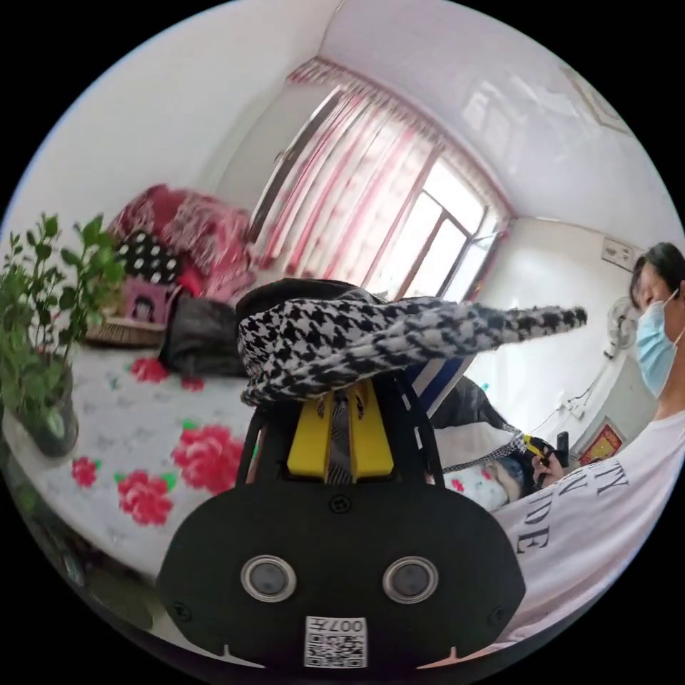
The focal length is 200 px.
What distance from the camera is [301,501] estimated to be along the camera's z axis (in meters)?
0.05

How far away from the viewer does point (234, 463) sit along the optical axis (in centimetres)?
40.5

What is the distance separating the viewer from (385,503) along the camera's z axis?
0.05 m

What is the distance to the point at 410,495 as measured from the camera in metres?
0.05

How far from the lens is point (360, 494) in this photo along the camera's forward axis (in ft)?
0.16

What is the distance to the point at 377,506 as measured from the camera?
0.148 ft

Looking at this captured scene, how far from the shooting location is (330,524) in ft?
0.13

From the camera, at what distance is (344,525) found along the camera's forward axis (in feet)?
0.13
